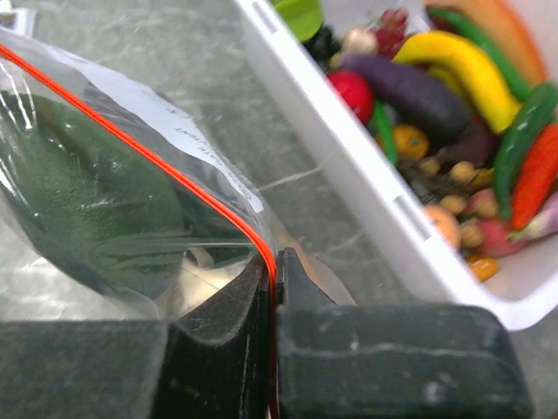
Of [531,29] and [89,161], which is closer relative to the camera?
[89,161]

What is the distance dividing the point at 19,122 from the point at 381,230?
0.976ft

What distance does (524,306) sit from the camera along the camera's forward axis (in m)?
0.260

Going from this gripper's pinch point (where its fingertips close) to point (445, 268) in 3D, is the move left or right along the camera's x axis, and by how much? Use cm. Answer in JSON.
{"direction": "right", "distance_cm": 11.8}

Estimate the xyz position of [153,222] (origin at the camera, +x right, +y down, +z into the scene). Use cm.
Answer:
(-4.9, 0.5, 15.1)

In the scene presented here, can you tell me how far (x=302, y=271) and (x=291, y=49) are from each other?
0.246m

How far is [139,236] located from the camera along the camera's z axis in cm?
15.4

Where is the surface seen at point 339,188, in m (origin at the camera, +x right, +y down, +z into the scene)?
(0.067, -0.023, 0.415)

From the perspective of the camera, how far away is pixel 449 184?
38.3 centimetres

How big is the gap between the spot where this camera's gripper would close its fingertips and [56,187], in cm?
9.4

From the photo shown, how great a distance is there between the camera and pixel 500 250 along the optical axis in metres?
0.368

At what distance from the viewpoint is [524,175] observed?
0.370m

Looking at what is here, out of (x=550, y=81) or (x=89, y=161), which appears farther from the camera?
(x=550, y=81)

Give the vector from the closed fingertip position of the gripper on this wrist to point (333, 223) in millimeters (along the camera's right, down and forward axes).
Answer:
(61, -2, 272)

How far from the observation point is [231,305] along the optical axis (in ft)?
0.296

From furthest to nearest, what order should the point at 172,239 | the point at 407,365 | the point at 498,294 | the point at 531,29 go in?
1. the point at 531,29
2. the point at 498,294
3. the point at 172,239
4. the point at 407,365

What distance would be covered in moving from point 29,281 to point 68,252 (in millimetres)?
269

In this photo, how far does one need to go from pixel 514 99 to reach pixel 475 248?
0.563 feet

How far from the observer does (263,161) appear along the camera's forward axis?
437 millimetres

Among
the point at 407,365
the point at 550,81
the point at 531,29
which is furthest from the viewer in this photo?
the point at 531,29

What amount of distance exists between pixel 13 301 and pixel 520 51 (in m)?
0.586

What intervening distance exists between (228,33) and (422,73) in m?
0.254

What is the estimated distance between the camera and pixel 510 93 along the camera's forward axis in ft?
1.316

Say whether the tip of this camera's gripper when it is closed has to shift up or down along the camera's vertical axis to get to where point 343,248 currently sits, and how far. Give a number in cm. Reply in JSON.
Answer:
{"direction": "down", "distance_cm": 2.4}

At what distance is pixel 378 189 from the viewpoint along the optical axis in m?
0.279

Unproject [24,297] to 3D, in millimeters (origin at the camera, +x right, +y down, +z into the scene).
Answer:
(-242, 83, 366)

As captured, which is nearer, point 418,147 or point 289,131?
point 418,147
